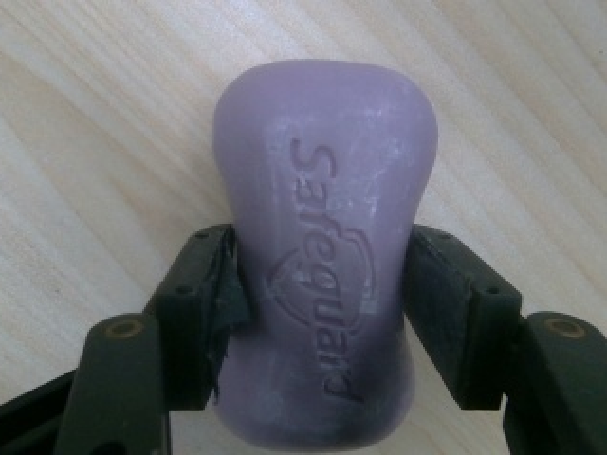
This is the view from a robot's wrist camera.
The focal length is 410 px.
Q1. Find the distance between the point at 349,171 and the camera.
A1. Roughly 75 millimeters

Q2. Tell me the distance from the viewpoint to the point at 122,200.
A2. Roughly 112 millimeters

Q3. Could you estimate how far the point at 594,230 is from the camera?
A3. Roughly 131 millimeters

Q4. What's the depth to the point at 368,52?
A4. Roughly 115 millimeters

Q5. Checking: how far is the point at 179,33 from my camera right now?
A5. Roughly 107 millimeters

